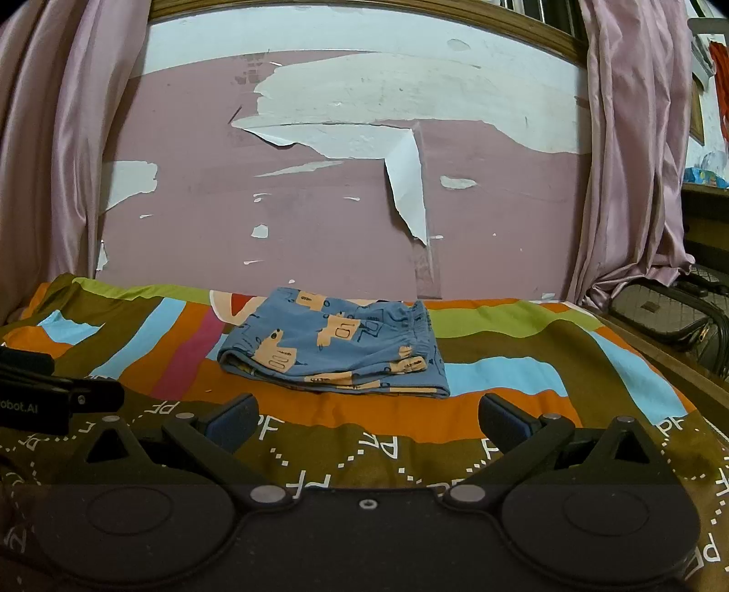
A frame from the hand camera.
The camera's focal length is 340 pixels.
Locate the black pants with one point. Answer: This photo doesn't show any black pants.
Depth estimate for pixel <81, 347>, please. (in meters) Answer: Its depth is about 0.327 m.
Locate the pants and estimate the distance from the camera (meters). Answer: <336, 346>, 0.355 m
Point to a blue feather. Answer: I can't spot any blue feather.
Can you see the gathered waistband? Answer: yes
